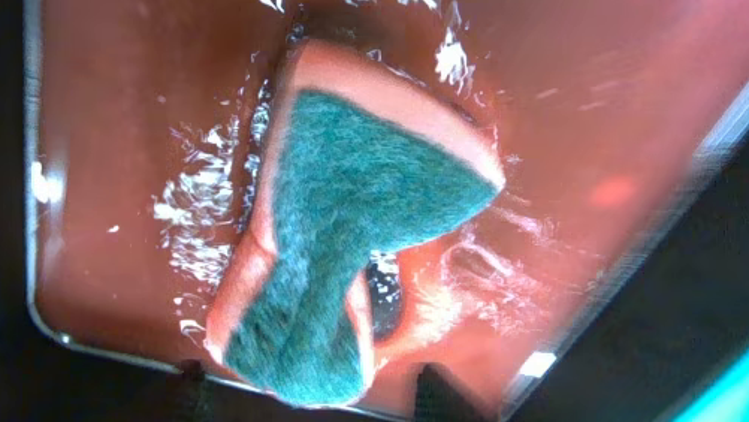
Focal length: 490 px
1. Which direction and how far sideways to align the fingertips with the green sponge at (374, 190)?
right: 1.4 cm
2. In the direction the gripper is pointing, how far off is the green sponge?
2.2 cm
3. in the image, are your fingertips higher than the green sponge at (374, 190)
no
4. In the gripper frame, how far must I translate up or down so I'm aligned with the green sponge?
up: 3.2 cm
